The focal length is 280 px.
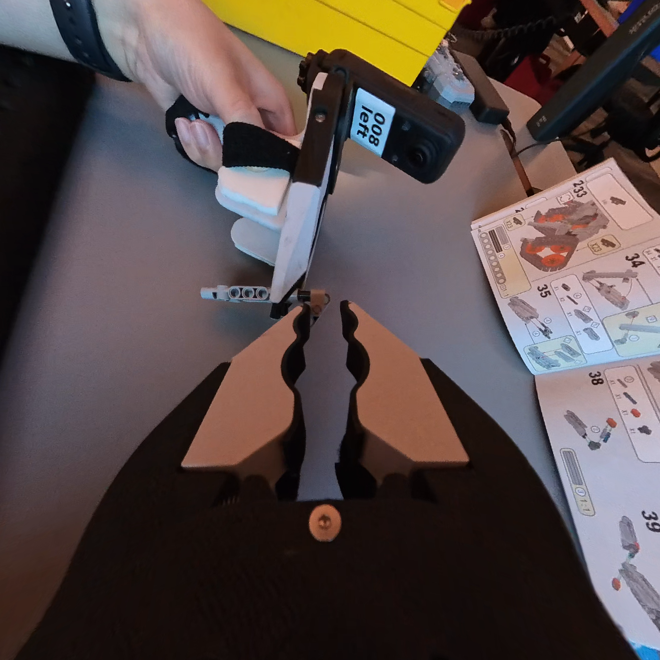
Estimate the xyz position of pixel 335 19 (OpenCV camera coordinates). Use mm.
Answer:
(6, -323, 288)

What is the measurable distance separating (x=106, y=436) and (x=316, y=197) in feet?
0.536

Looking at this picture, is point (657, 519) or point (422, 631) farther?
point (657, 519)

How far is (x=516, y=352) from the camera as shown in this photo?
27.1cm

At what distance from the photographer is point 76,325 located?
153 millimetres

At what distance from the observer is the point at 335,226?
0.812ft

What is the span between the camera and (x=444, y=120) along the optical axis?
0.607 feet

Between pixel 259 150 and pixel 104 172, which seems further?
pixel 104 172

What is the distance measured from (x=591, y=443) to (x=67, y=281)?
0.380m

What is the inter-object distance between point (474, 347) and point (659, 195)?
15.380ft

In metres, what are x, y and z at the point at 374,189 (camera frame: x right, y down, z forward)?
(0.045, -0.143, 0.283)

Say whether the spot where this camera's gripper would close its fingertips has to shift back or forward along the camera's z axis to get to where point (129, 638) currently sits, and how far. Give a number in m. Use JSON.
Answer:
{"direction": "back", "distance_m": 0.115}

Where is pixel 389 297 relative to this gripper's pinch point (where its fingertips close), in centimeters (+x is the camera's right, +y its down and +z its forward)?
(5.3, -1.5, 8.7)

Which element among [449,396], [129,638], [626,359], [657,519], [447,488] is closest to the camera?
[129,638]

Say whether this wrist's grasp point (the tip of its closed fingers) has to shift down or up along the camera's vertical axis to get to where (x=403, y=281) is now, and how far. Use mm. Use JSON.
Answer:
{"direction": "up", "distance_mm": 31}

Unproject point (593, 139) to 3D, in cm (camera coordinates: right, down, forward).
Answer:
(205.8, -149.3, 216.5)

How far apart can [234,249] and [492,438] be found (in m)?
0.194

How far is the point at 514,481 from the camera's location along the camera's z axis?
0.060 metres

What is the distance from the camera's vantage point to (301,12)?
28.2cm

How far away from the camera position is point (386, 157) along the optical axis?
0.218 m

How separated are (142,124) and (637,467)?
448 millimetres

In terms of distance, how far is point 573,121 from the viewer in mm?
455

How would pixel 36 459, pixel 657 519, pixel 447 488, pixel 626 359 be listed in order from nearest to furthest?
pixel 447 488 < pixel 36 459 < pixel 657 519 < pixel 626 359

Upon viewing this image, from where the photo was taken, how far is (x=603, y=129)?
2.065 meters

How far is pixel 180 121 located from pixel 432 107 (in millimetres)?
165

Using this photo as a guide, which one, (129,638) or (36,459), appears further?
(36,459)

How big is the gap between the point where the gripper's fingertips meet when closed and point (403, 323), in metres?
0.105
